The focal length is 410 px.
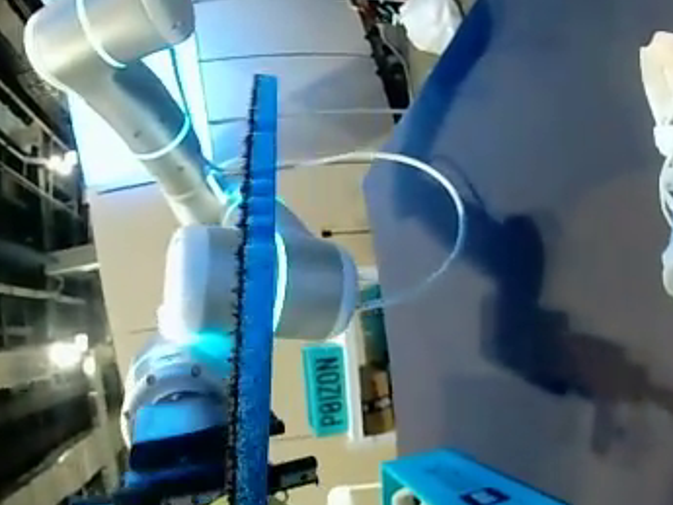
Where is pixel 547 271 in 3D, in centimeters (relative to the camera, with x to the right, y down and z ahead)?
(25.4, 1.0, 45.0)

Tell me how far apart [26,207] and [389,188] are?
6.021 meters

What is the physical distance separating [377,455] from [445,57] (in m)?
2.406

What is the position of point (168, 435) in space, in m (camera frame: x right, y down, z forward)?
(-0.098, 0.108, 0.213)

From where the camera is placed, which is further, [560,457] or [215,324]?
[560,457]

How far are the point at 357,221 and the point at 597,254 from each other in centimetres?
193.2

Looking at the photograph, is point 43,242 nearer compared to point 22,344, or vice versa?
point 22,344

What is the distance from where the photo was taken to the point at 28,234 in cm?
480.0

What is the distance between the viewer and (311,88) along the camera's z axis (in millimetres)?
2387

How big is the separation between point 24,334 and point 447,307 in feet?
19.302

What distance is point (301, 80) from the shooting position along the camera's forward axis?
2386 millimetres

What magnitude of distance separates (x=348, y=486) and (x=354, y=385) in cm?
74.2

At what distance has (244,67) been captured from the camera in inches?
91.86

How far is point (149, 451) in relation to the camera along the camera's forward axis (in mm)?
196

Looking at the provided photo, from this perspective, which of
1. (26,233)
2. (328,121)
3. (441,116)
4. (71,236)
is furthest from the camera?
(71,236)

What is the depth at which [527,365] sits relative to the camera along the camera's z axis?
1.599 feet

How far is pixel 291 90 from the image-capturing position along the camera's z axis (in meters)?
2.357

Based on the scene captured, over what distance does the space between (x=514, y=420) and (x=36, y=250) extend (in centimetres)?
643.6

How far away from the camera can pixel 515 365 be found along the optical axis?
513mm

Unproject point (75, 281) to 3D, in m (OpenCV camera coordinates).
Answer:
(-4.270, 0.327, 5.832)

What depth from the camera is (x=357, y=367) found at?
192.7cm

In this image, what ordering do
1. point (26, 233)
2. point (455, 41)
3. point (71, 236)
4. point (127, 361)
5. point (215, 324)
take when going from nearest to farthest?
point (215, 324) < point (455, 41) < point (127, 361) < point (26, 233) < point (71, 236)

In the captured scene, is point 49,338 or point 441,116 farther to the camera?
point 49,338
